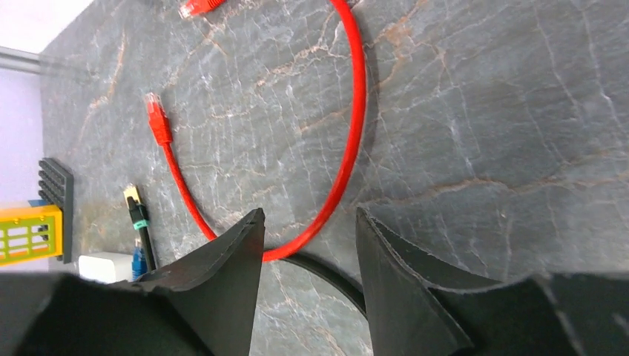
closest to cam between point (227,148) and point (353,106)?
Point (353,106), by the look of it.
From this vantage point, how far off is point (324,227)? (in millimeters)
The camera is 169 millimetres from point (324,227).
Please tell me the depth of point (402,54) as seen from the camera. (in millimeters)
Somewhere near 139 millimetres.
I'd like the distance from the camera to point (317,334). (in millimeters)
Around 174 millimetres.
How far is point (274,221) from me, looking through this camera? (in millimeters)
About 192 millimetres from the camera.
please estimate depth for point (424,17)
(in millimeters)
133 millimetres or so.
